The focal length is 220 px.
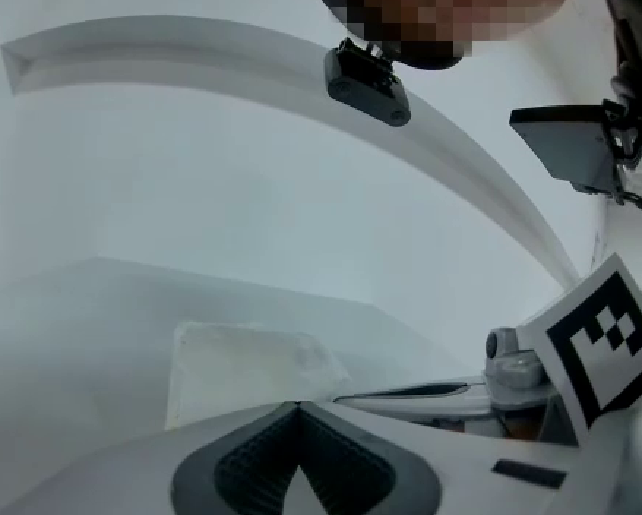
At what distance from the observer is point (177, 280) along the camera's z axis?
22.81 inches

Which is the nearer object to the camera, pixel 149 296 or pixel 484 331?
pixel 149 296

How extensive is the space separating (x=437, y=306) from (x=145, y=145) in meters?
1.382

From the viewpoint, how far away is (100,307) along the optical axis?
0.326 metres

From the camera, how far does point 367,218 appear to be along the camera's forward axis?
2.775 feet

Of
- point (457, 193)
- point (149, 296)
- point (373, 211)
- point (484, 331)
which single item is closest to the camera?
point (149, 296)

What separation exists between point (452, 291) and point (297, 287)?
2.758 ft

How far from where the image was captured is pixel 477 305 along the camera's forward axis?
1200mm

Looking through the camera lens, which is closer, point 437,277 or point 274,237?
point 274,237

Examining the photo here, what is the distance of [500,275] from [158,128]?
1.863m

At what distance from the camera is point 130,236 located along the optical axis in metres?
0.556

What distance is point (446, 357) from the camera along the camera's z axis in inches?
20.95

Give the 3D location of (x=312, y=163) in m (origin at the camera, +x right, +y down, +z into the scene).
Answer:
(-0.026, -0.321, 0.740)

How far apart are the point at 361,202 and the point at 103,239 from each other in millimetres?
899

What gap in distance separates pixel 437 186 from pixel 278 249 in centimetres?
75.6

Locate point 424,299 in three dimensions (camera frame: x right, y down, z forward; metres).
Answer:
(0.506, 0.189, 1.017)

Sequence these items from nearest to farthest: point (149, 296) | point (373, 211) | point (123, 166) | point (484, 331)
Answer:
1. point (149, 296)
2. point (123, 166)
3. point (373, 211)
4. point (484, 331)

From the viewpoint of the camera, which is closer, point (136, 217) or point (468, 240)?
point (136, 217)

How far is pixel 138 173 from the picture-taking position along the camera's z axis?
541 mm

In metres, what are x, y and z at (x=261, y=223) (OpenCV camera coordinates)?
(-0.193, -0.116, 0.708)

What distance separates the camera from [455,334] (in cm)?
116.9

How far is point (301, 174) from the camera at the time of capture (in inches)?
28.86

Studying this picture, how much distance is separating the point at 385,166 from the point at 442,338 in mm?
957
